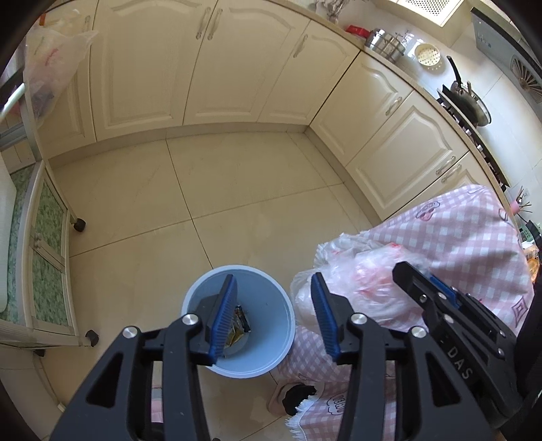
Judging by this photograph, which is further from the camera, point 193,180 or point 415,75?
point 415,75

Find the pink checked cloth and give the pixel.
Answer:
(467, 244)

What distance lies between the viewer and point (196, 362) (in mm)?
65

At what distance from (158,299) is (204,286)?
0.908 feet

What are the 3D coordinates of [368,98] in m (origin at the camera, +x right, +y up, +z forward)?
(0.534, 0.716, 0.918)

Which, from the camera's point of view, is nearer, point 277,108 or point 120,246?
point 120,246

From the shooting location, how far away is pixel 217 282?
45.1 cm

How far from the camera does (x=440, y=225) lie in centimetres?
22.7

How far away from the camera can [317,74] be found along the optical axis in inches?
35.55

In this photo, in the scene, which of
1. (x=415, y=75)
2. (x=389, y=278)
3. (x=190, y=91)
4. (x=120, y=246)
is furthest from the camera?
(x=415, y=75)

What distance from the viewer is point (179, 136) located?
895mm

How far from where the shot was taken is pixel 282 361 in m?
0.433

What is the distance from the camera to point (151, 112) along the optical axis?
0.683 meters

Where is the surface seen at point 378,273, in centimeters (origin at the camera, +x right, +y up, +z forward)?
(8.3, -3.7, 14.7)

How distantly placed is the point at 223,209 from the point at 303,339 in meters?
0.585

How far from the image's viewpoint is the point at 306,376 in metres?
0.347

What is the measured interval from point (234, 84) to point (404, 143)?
0.883 m

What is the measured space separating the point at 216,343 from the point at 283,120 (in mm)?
1306
